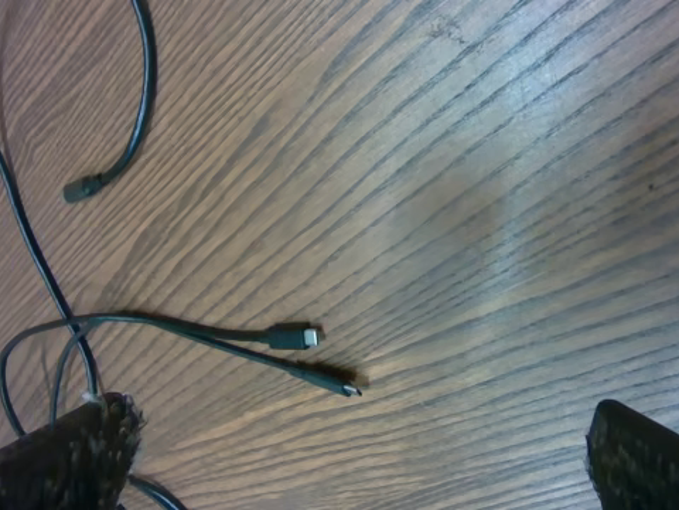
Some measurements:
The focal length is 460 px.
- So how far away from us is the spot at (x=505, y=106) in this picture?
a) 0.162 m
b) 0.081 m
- a) 0.162 m
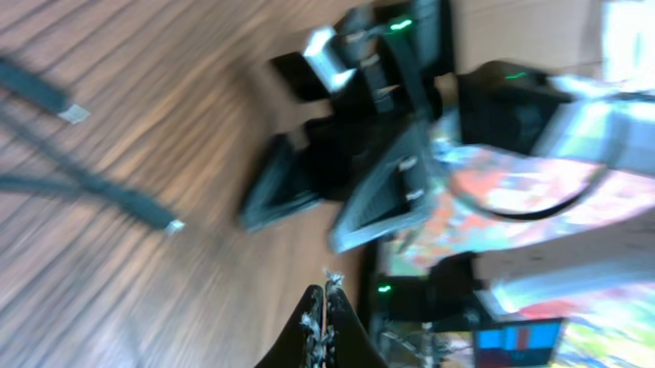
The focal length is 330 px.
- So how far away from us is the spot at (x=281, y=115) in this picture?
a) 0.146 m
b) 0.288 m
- b) 0.288 m
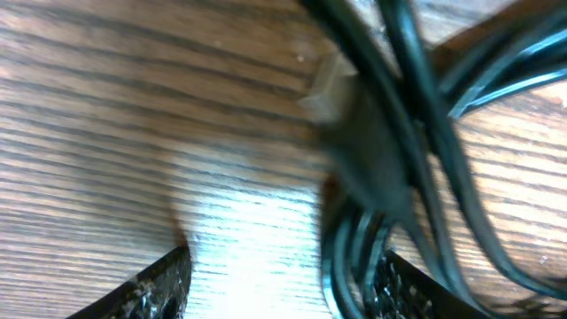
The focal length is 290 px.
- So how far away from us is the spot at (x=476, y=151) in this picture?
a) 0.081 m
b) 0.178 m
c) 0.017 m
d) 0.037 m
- a) 0.081 m
